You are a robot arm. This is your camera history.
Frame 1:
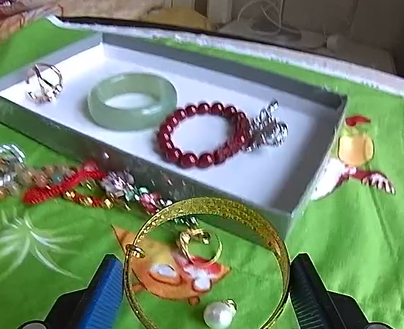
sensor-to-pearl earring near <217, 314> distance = 15.9 cm
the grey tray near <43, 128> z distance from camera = 25.8 cm
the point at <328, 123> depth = 29.8 cm
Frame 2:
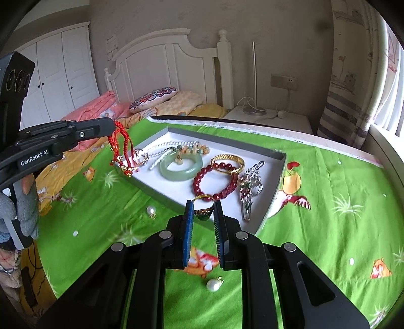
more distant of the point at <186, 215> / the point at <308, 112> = The point at <308, 112>
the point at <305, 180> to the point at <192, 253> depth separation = 6.5 cm
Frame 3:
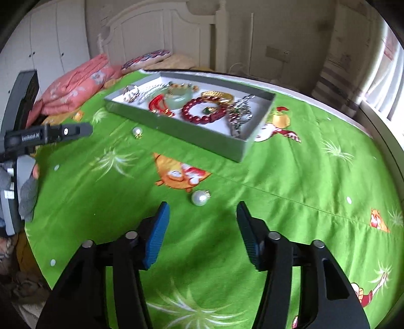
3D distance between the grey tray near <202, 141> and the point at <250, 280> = 14.8 cm
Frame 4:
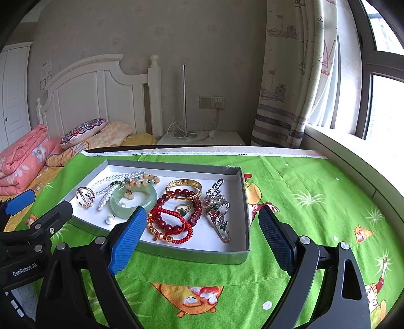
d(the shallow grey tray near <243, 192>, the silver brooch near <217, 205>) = 4.4 cm
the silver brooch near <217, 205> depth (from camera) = 20.9 cm
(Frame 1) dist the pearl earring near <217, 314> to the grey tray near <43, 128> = 19.1 cm
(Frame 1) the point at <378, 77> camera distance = 42.4 cm
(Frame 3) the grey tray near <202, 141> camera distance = 17.7 cm
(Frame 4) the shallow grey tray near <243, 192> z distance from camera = 22.0 cm
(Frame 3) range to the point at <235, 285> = 8.9 cm
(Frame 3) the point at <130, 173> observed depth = 16.2 cm
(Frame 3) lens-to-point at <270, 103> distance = 24.4 cm
